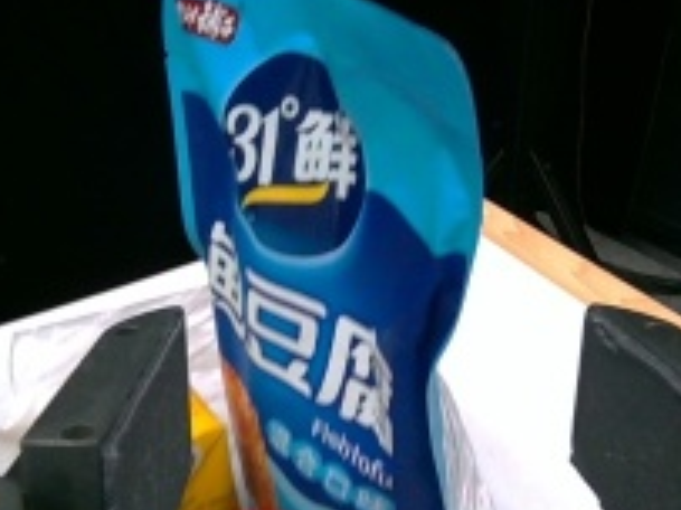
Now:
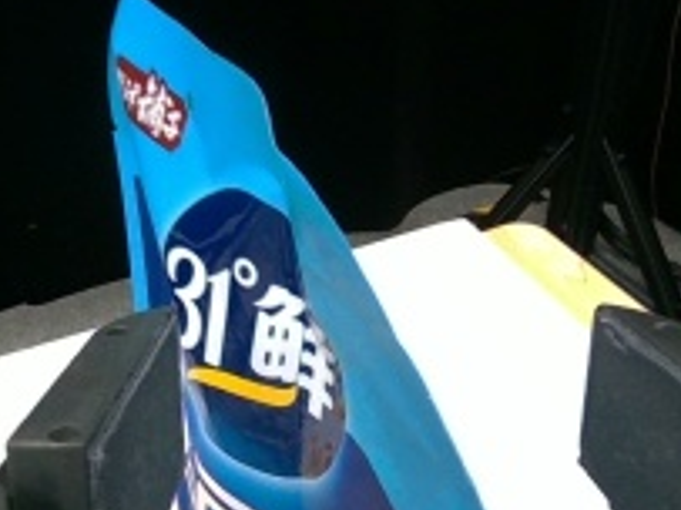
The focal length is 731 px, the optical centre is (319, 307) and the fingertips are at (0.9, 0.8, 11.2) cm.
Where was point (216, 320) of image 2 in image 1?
[268, 149]
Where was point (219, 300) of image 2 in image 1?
[270, 133]
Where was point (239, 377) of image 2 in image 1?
[285, 187]
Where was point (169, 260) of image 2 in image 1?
[228, 119]
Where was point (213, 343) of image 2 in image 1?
[265, 167]
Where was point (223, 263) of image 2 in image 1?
[274, 104]
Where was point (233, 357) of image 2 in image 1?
[281, 172]
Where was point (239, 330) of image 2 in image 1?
[286, 151]
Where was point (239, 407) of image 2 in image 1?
[286, 211]
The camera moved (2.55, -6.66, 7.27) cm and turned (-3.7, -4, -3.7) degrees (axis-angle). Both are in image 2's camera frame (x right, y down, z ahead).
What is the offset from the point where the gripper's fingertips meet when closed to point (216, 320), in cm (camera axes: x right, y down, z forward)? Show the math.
Same point in image 1: (268, 149)
Lens distortion: small
Without the rotation = (268, 149) rotated by (3.7, 4, 3.7) degrees = (331, 98)
Parallax in y = 98 - 320 = -222 px
Pixels from centre = 98 - 307 = -209 px
Depth = (focal length · move down - pixels from centre · move ahead) / parallax = (731 · (-6.66) - (-209) · 7.27) / (-222) = (-4868.46 - (-1519.43)) / (-222) = -3349.03 / (-222) = 15.1 cm
Right of the camera = (x - centre x) · depth / focal length = (216 - 319) · 15.1 / 731 = -2.1 cm
Down from the camera = (y - centre y) · depth / focal length = (320 - 307) · 15.1 / 731 = 0.3 cm
From the fingertips = (right, down, depth) - fingertips = (-2.1, 0.3, 15.1) - (0.9, 0.8, 11.2) = (-3.0, -0.5, 3.9) cm
Is that point where the fingertips would close? no
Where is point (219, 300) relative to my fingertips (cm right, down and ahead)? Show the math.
Same point in image 1: (270, 133)
Lens distortion: small
Without the rotation = (270, 133) rotated by (3.7, 4, 3.7) degrees = (334, 81)
Parallax in y = 81 - 300 = -219 px
Pixels from centre = 81 - 307 = -226 px
Depth = (focal length · move down - pixels from centre · move ahead) / parallax = (731 · (-6.66) - (-226) · 7.27) / (-219) = (-4868.46 - (-1643.02)) / (-219) = -3225.44 / (-219) = 14.7 cm
Right of the camera = (x - centre x) · depth / focal length = (219 - 319) · 14.7 / 731 = -2.0 cm
Down from the camera = (y - centre y) · depth / focal length = (300 - 307) · 14.7 / 731 = -0.1 cm
From the fingertips = (right, down, depth) - fingertips = (-2.0, -0.1, 14.7) - (0.9, 0.8, 11.2) = (-2.9, -0.9, 3.5) cm
Is that point where the fingertips would close? no
